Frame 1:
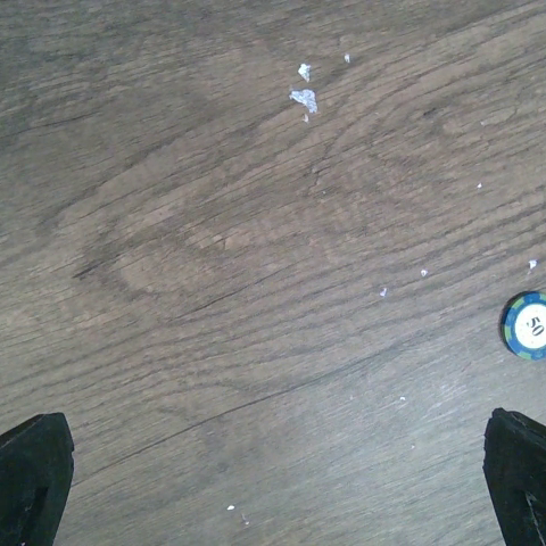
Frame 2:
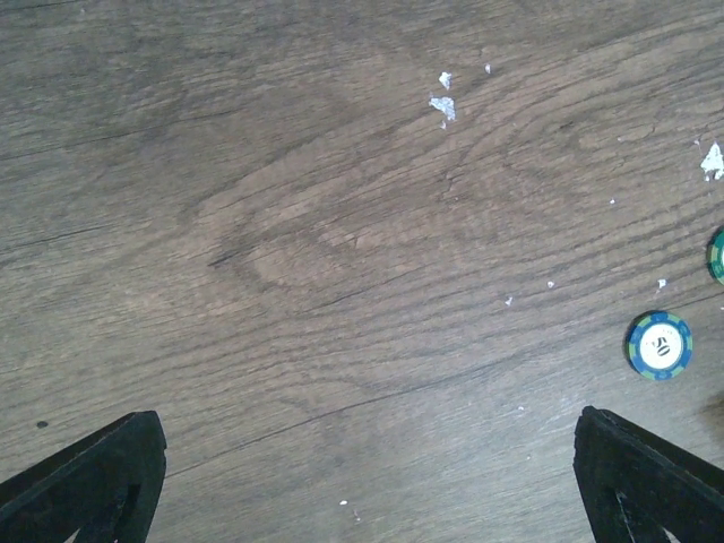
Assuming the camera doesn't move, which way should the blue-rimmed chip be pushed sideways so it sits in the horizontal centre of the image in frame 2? left
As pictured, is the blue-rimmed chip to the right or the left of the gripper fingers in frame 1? right
